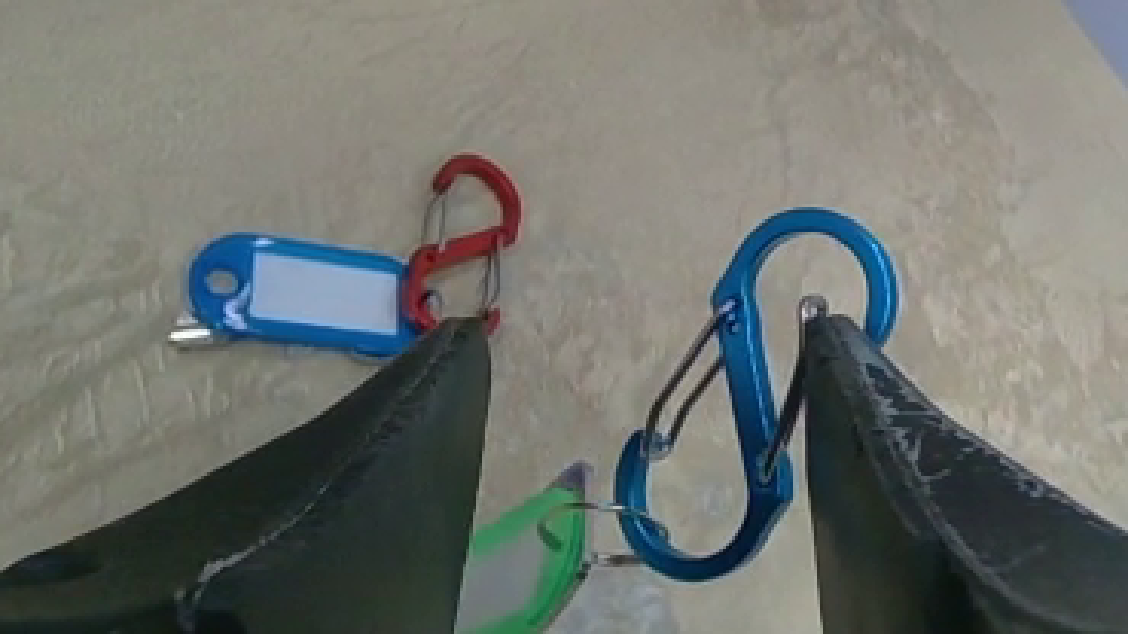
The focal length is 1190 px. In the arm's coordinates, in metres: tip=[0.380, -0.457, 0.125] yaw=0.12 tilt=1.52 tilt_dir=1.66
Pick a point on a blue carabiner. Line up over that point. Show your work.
Blue carabiner: at (739, 324)
Spot straight below the gripper: (339, 585)
Gap right in the picture ≈ 0.009 m
Gap up in the picture ≈ 0.002 m
Picture right, in the arm's axes = (cos(yaw), sin(yaw)) = (cos(0.12), sin(0.12)) = (0.993, 0.120)
Picture up, in the arm's axes = (-sin(yaw), cos(yaw)) = (-0.120, 0.993)
Move = gap right × picture right + gap up × picture up = 0.009 × (0.993, 0.120) + 0.002 × (-0.120, 0.993) = (0.009, 0.003) m
Target = tip + move = (0.380, -0.457) + (0.009, 0.003) = (0.389, -0.454) m
Length of the move = √(0.009² + 0.003²) = 0.009 m
Lined up before the move (within 0.02 m)? 0.009 < 0.02, so yes
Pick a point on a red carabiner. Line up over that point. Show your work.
Red carabiner: at (483, 242)
Spot straight below the gripper: (339, 585)
Gap right in the picture ≈ 0.015 m
Gap up in the picture ≈ 0.078 m
Picture right, in the arm's axes = (cos(yaw), sin(yaw)) = (cos(0.12), sin(0.12)) = (0.993, 0.120)
Picture up, in the arm's axes = (-sin(yaw), cos(yaw)) = (-0.120, 0.993)
Move = gap right × picture right + gap up × picture up = 0.015 × (0.993, 0.120) + 0.078 × (-0.120, 0.993) = (0.006, 0.079) m
Target = tip + move = (0.380, -0.457) + (0.006, 0.079) = (0.386, -0.378) m
Length of the move = √(0.006² + 0.079²) = 0.079 m
Lined up before the move (within 0.02 m)? 0.079 ≥ 0.02, so no
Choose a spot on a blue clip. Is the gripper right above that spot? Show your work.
Blue clip: at (272, 288)
Spot straight below the gripper: (339, 585)
Gap right in the picture ≈ -0.026 m
Gap up in the picture ≈ 0.051 m
Picture right, in the arm's axes = (cos(yaw), sin(yaw)) = (cos(0.12), sin(0.12)) = (0.993, 0.120)
Picture up, in the arm's axes = (-sin(yaw), cos(yaw)) = (-0.120, 0.993)
Move = gap right × picture right + gap up × picture up = -0.026 × (0.993, 0.120) + 0.051 × (-0.120, 0.993) = (-0.032, 0.048) m
Target = tip + move = (0.380, -0.457) + (-0.032, 0.048) = (0.348, -0.409) m
Length of the move = √((-0.032)² + 0.048²) = 0.058 m
Lined up (within 0.02 m)? 0.058 ≥ 0.02, so no
